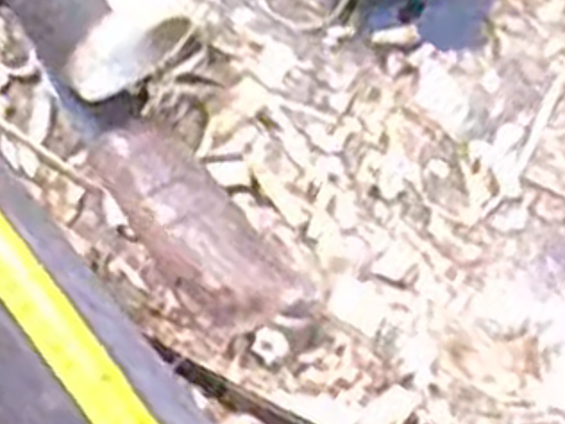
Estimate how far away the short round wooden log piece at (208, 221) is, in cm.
58.3
